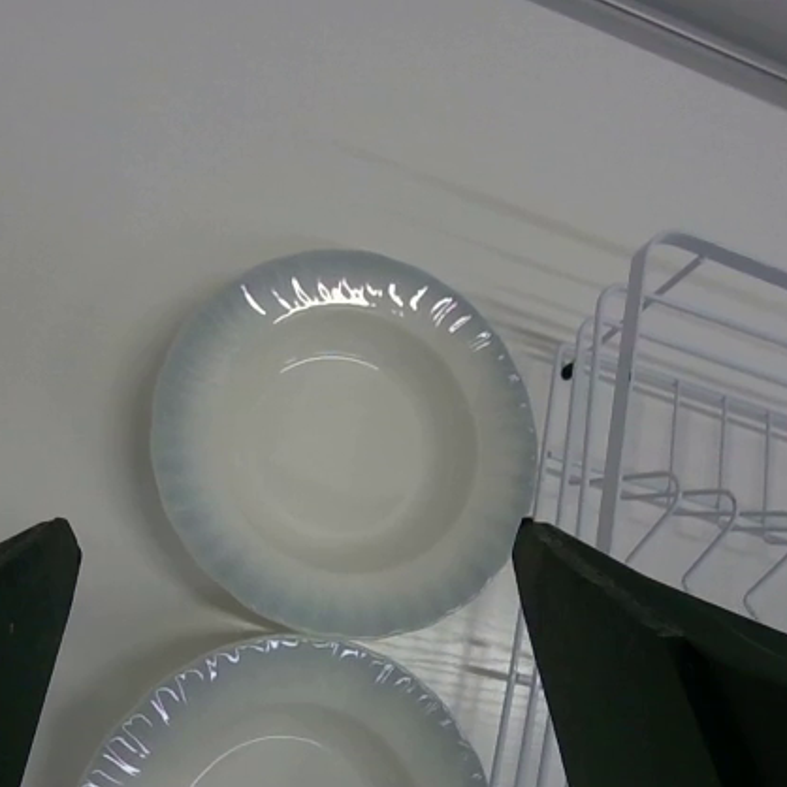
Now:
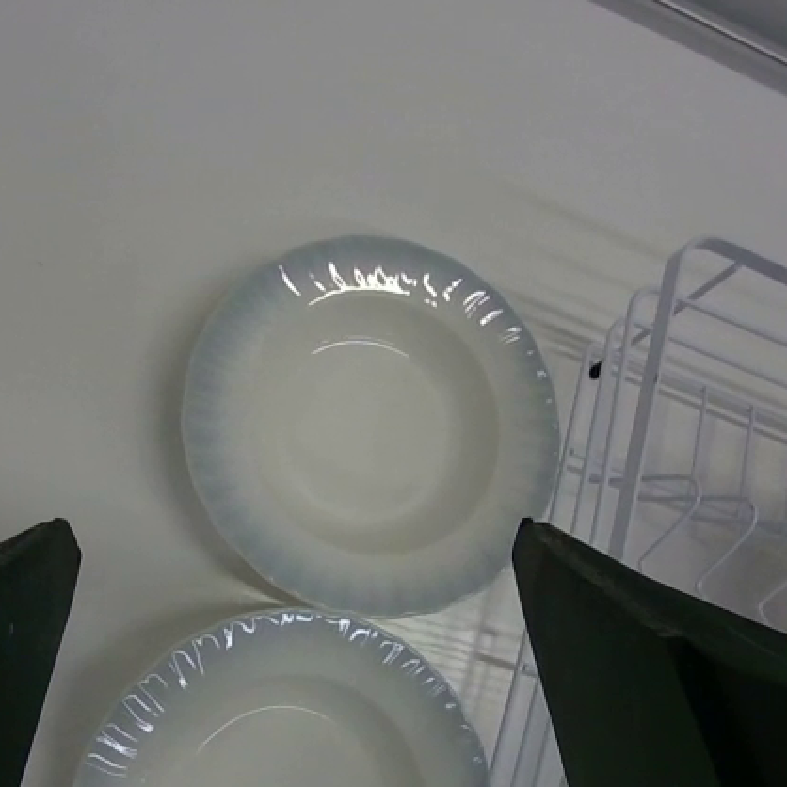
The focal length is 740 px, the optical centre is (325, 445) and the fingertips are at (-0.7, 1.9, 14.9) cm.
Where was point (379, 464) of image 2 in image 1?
[356, 480]
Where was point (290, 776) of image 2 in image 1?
out of view
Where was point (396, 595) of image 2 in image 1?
[382, 614]
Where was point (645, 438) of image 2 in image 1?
[623, 436]
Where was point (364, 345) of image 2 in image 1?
[333, 360]
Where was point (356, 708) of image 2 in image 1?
[349, 733]
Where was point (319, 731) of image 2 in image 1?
[311, 759]
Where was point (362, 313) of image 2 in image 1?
[329, 328]
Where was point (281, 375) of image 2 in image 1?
[250, 396]
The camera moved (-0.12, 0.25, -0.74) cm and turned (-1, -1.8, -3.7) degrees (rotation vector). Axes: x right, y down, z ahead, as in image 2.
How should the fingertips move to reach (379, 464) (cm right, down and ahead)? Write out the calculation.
Match in image 1: (356, 480)
Lens distortion: small
With the camera's turn undone = (356, 480) rotated by (1, 1.8, 3.7) degrees = (377, 470)
Parallax in y = 470 - 464 = 6 px, too small to triangulate
Depth ≈ 36.3 cm
Right of the camera = (x - centre x) · depth / focal length = (379 - 325) · 36.3 / 740 = 2.6 cm
Down from the camera = (y - centre y) · depth / focal length = (464 - 445) · 36.3 / 740 = 0.9 cm
From the fingertips = (right, down, depth) - fingertips = (2.6, 0.9, 36.3) - (-0.7, 1.9, 14.9) = (3.3, -1.0, 21.4) cm
Would closing now pinch that exact spot? no
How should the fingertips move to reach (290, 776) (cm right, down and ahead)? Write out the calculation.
Match in image 1: out of view, so can't triangulate
Depth ≈ 32.6 cm
Right of the camera = (x - centre x) · depth / focal length = (290 - 325) · 32.6 / 740 = -1.5 cm
Down from the camera = (y - centre y) · depth / focal length = (776 - 445) · 32.6 / 740 = 14.6 cm
From the fingertips = (right, down, depth) - fingertips = (-1.5, 14.6, 32.6) - (-0.7, 1.9, 14.9) = (-0.8, 12.7, 17.7) cm
Would closing now pinch that exact spot? no
